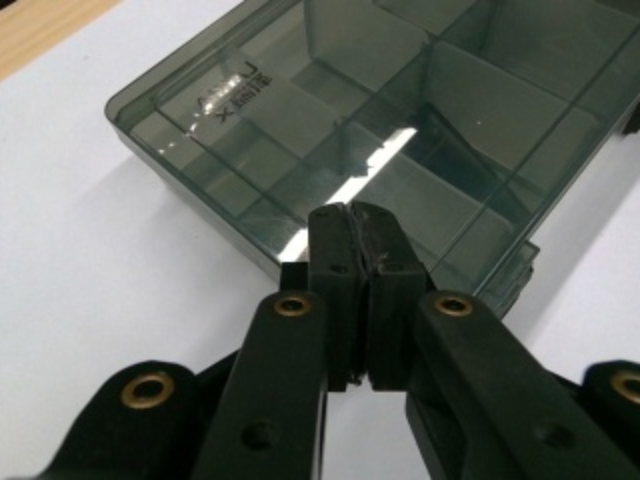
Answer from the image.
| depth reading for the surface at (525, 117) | 14.2 cm. |
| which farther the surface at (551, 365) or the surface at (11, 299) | The surface at (11, 299). |
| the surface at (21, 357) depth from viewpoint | 15.8 cm. |
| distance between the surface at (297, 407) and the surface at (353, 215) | 5.6 cm. |
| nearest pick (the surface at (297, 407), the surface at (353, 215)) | The surface at (297, 407). |
